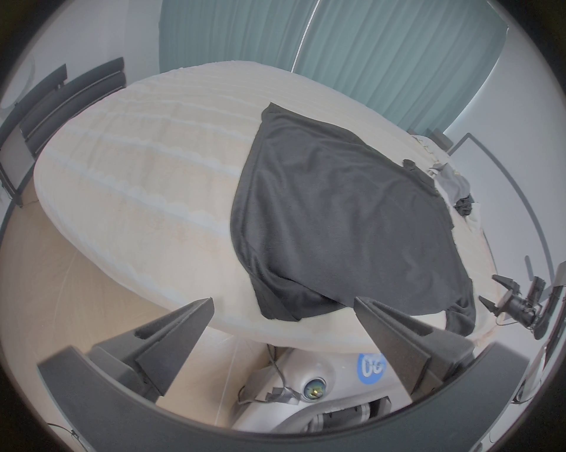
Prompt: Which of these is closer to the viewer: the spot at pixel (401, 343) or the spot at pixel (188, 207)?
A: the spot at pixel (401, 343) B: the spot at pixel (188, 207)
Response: A

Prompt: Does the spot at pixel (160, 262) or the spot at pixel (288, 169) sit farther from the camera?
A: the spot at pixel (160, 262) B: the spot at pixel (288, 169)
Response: B

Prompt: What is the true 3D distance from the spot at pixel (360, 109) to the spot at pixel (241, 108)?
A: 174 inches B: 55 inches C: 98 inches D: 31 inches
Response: D

